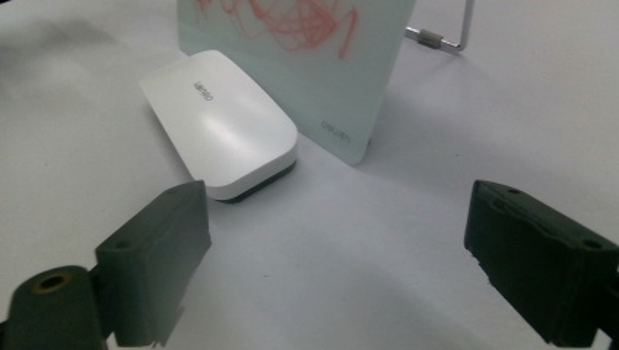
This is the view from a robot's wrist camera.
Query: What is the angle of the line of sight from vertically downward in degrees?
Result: 39
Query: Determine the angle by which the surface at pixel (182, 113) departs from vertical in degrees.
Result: 82
